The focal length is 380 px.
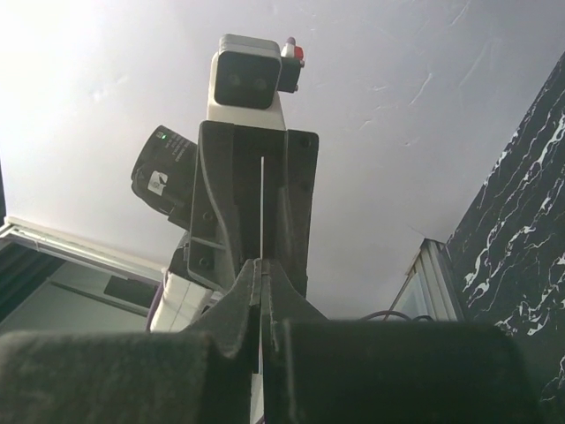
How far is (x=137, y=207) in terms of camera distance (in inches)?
33.00

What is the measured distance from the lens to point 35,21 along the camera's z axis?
26.35 inches

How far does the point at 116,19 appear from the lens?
2.120ft

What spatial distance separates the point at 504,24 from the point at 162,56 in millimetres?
545

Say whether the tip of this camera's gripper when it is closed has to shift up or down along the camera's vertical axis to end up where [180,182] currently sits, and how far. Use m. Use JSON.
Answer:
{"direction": "up", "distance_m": 0.045}

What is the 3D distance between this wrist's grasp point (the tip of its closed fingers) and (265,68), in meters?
0.15

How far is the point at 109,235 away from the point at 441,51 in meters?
0.79

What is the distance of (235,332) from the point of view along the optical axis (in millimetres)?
76

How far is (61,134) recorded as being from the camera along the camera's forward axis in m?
0.78

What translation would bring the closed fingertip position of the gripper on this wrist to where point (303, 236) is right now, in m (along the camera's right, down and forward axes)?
(0.019, -0.007, 0.062)

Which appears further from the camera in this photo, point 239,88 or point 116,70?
point 116,70

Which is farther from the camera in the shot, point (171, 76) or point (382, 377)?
point (171, 76)

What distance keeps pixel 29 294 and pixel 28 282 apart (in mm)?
134

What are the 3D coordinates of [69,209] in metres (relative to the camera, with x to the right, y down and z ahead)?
(-0.503, -0.005, 0.879)

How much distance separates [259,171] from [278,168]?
0.01m

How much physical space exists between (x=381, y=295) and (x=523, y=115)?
1.484ft

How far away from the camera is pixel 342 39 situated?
61.4 cm

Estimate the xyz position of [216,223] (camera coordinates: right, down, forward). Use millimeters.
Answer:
(-42, 8, 243)

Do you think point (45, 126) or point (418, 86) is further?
point (45, 126)

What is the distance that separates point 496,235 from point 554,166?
0.391 ft

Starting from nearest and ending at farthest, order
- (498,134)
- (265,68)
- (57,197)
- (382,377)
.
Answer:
(382,377), (265,68), (498,134), (57,197)

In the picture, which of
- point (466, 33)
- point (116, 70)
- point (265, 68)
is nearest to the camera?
point (265, 68)

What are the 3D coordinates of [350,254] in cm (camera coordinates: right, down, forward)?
(14.4, 9.1, 81.6)

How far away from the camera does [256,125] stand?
26.3cm

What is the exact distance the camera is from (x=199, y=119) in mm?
715

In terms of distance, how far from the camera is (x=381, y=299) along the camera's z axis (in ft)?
2.84

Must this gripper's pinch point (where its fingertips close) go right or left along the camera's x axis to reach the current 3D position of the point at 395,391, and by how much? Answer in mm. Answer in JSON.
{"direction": "right", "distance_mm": 17}
